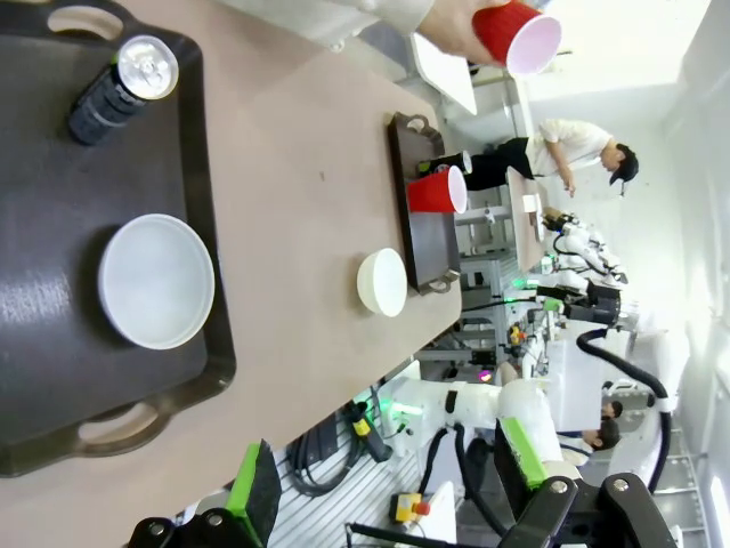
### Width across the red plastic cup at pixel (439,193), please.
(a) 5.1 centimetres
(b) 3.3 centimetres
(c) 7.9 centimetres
c

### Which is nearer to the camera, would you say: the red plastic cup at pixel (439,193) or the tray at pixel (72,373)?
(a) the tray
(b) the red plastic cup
a

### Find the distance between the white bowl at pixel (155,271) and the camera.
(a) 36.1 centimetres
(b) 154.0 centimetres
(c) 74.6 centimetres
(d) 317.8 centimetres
a

